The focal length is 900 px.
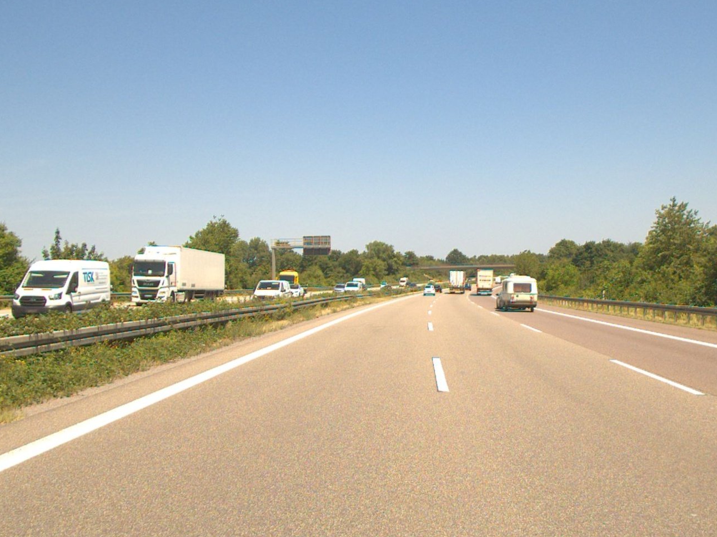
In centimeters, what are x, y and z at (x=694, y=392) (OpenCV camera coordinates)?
(497, 175, 1294)

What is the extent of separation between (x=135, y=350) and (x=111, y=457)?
978 centimetres

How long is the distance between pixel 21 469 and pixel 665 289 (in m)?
55.1

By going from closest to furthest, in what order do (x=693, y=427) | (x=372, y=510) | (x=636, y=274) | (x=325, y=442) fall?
(x=372, y=510)
(x=325, y=442)
(x=693, y=427)
(x=636, y=274)

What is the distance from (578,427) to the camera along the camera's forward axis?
9.64 m

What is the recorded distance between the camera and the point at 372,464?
7675mm

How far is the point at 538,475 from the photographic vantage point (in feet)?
23.7

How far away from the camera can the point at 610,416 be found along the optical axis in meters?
10.6

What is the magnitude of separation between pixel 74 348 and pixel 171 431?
634cm

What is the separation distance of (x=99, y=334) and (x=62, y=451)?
29.8ft

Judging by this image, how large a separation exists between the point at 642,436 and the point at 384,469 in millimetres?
3117

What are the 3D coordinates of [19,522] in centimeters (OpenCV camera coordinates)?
(-216, 155, 589)

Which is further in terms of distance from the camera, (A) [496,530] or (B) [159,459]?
(B) [159,459]

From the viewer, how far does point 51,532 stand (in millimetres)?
5642

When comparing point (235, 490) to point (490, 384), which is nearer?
point (235, 490)

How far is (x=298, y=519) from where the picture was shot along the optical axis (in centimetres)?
584

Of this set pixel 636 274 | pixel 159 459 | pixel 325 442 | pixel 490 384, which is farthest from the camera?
pixel 636 274

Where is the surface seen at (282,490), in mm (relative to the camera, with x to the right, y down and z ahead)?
(-560, 1564, 6659)

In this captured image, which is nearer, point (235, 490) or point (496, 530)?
point (496, 530)

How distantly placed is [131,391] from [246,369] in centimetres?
348

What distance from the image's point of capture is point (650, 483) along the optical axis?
690 cm

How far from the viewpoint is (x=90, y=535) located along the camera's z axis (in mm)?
5584

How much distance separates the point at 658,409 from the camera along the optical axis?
438 inches
